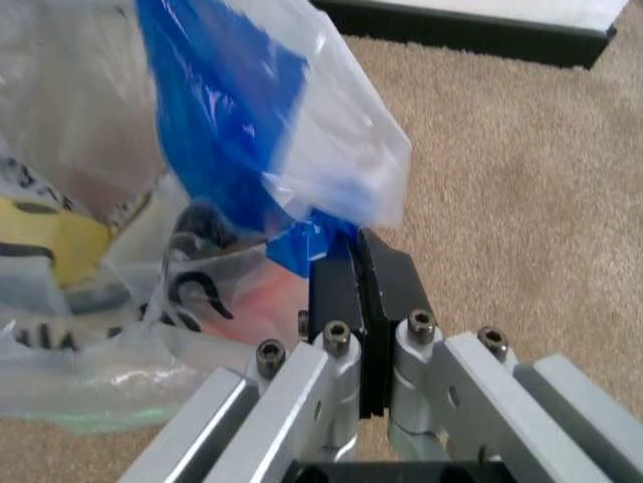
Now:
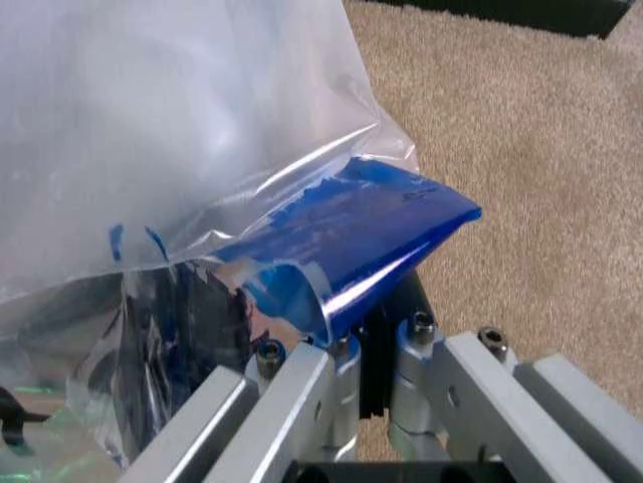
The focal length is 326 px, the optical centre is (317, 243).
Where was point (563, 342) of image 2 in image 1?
[549, 337]
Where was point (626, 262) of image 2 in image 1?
[608, 267]
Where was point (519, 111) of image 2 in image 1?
[511, 134]
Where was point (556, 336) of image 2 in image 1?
[543, 332]
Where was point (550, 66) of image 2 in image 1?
[539, 94]
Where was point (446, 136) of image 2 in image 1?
[445, 156]
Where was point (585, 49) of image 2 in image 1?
[571, 79]
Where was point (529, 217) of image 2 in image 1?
[520, 227]
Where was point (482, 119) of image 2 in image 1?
[478, 141]
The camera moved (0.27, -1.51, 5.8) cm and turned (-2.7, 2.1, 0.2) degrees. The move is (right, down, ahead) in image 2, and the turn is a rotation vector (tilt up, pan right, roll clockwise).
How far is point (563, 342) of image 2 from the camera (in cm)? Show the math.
In image 1: (549, 337)
Lens distortion: small, but non-square pixels can throw off triangulation
Estimated depth ~ 35.2 cm
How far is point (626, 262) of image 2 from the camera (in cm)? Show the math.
In image 1: (608, 267)
Lens distortion: small
With the camera's turn undone = (608, 267) rotated by (2.7, -2.1, -0.2) degrees = (587, 250)
Parallax in x = 587 - 626 = -39 px
Pixels from centre = 587 - 317 = 270 px
Depth = (focal length * move right - pixels from centre * move ahead) / parallax = (326 * 0.27 - 270 * 5.8) / (-39) = (88.02 - 1566) / (-39) = -1477.98 / (-39) = 37.9 cm
